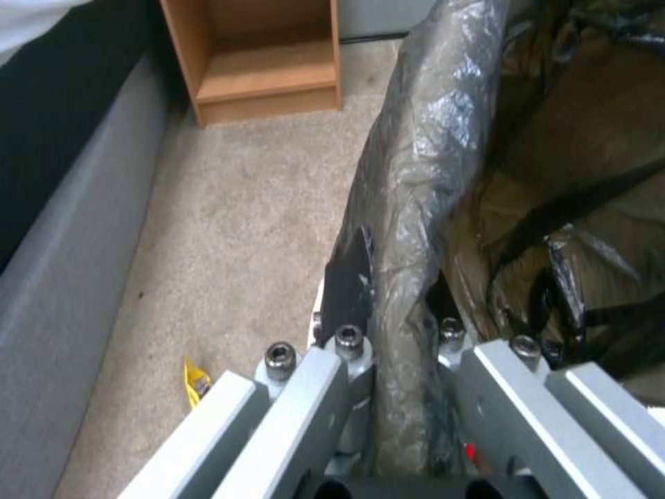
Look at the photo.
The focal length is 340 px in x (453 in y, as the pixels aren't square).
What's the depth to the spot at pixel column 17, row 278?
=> Maybe 17.0 in.
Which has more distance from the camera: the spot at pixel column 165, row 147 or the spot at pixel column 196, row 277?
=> the spot at pixel column 165, row 147
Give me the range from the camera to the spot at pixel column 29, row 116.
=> It's roughly 17.8 in from the lens.
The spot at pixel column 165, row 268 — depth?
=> Maybe 26.2 in.
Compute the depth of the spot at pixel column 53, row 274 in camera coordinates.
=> Somewhere near 18.7 in.
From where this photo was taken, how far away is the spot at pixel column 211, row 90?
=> It's roughly 34.5 in from the lens.
